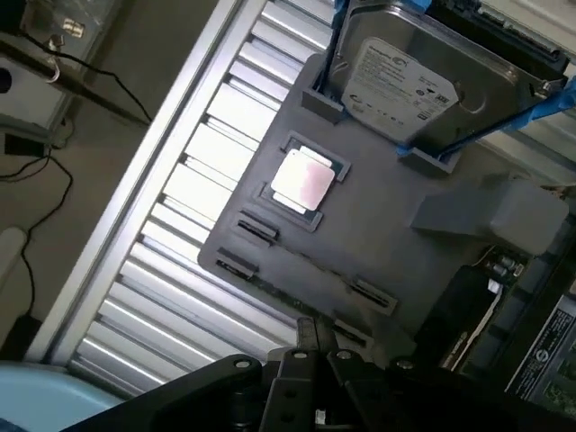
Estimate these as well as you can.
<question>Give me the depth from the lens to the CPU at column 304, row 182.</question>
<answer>286 millimetres</answer>
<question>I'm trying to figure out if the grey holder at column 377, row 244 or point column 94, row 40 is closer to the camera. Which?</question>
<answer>The grey holder at column 377, row 244</answer>
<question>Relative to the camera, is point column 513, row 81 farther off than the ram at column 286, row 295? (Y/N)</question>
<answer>N</answer>
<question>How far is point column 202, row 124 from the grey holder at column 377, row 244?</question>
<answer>182 millimetres</answer>
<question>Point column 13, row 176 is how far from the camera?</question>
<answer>1175 millimetres</answer>
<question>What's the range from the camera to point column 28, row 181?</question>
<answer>1173 millimetres</answer>
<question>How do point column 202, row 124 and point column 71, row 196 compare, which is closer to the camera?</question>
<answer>Point column 202, row 124</answer>
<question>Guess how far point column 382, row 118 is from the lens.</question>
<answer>261 millimetres</answer>
